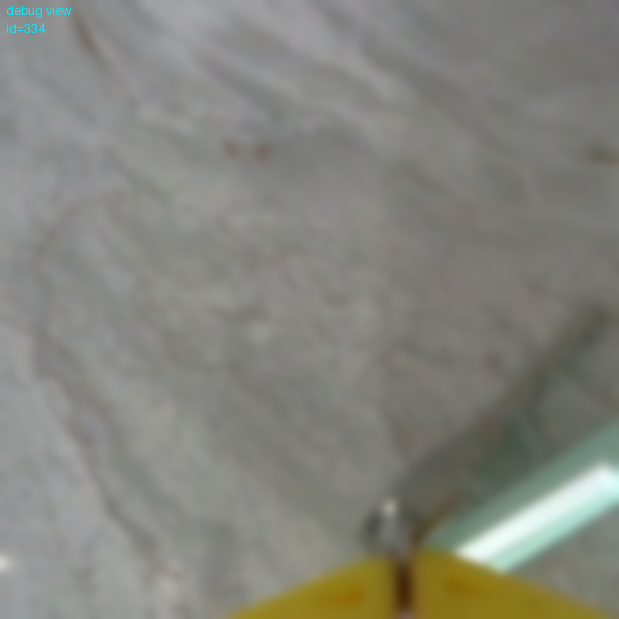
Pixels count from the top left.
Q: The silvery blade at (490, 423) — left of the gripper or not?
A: No.
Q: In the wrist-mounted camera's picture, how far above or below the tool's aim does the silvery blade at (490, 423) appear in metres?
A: 0.007 meters up.
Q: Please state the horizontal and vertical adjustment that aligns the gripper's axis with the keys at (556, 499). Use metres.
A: 0.022 meters right, 0.006 meters up.
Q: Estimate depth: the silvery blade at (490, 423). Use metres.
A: ~0.117 meters.
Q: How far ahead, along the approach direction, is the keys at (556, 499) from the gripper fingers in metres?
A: ~0.011 meters.
